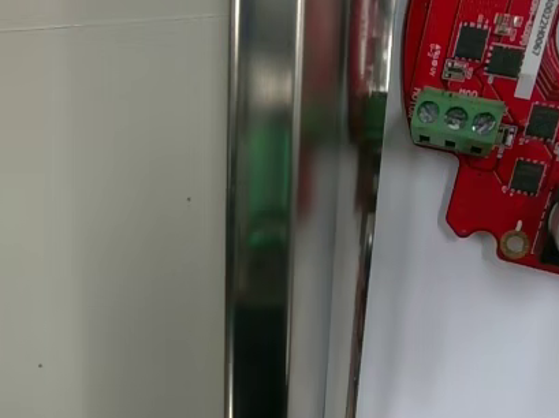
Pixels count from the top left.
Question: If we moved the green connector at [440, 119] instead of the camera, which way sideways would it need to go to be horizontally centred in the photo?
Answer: left

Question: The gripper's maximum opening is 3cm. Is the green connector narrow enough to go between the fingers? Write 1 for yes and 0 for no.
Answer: 1

